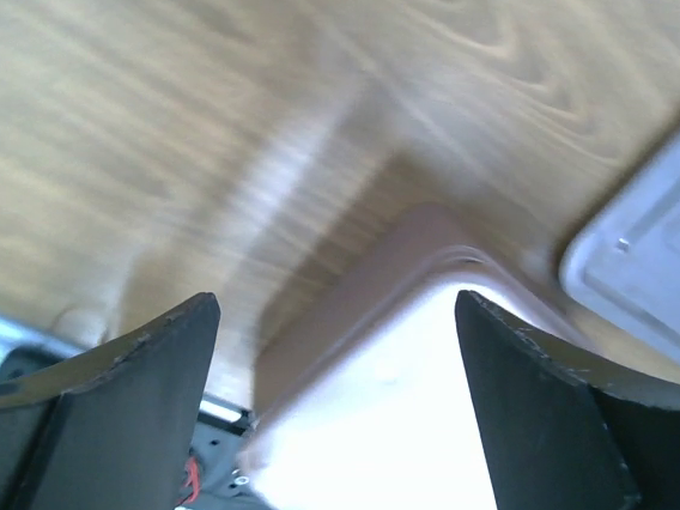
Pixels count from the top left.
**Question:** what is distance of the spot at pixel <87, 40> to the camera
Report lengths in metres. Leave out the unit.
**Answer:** 0.21

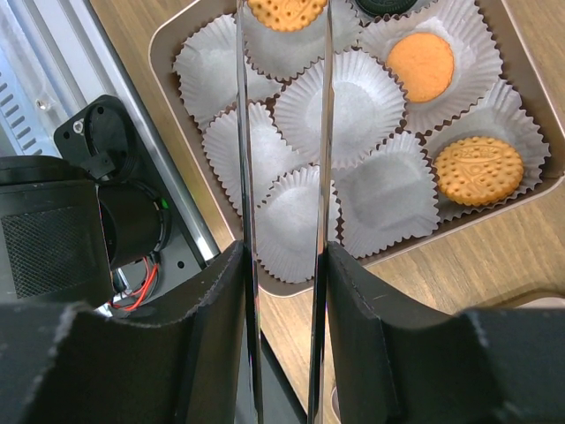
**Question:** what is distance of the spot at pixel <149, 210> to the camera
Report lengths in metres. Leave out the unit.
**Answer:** 0.25

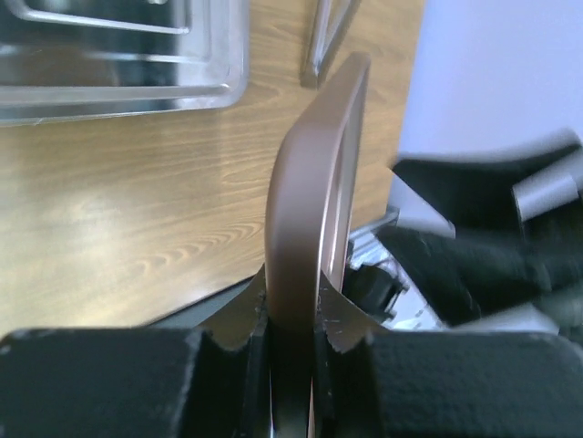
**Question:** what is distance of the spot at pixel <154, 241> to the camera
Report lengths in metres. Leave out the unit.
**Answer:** 0.35

